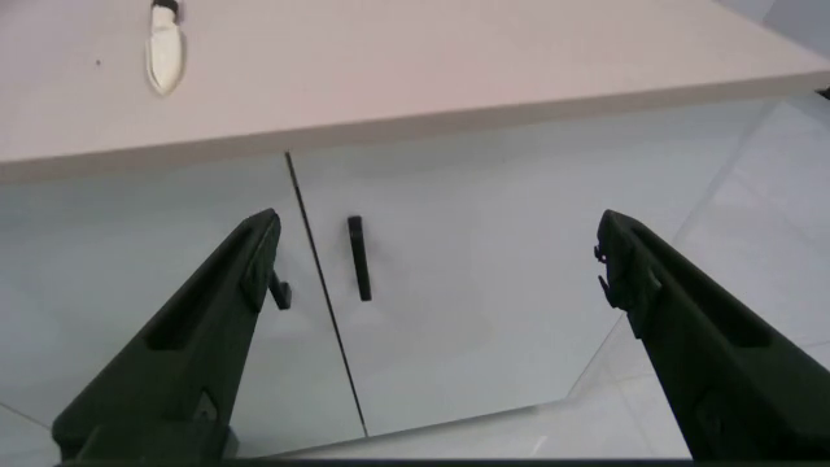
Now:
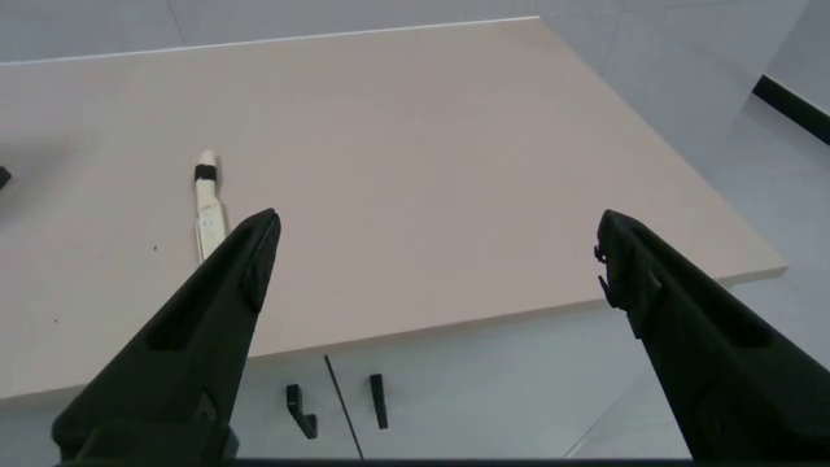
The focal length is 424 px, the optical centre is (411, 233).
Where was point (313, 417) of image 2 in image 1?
[286, 286]
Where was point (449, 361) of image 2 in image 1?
[441, 191]
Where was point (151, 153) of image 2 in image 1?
out of view
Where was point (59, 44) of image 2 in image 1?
out of view
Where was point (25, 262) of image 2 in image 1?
out of view
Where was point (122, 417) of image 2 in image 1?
on the gripper
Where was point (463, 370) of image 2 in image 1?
[459, 214]
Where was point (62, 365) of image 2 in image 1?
out of view
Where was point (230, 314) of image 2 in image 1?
on the gripper
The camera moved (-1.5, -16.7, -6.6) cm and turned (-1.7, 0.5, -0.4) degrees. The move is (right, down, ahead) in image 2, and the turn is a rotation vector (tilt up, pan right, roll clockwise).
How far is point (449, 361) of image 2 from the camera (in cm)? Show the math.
Same point in image 1: (441, 191)
Lens distortion: small
Without the rotation = (441, 191) rotated by (1.7, -0.5, 0.4) degrees = (438, 178)
Parallax in y = 178 - 361 = -183 px
Pixels from centre = 178 - 233 = -55 px
Depth = (focal length * move down - pixels from centre * move ahead) / parallax = (424 * (-16.7) - (-55) * (-6.6)) / (-183) = (-7080.8 - 363) / (-183) = -7443.8 / (-183) = 40.7 cm
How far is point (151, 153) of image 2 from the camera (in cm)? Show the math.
Same point in image 1: out of view, so can't triangulate
Estimated depth: about 45.4 cm
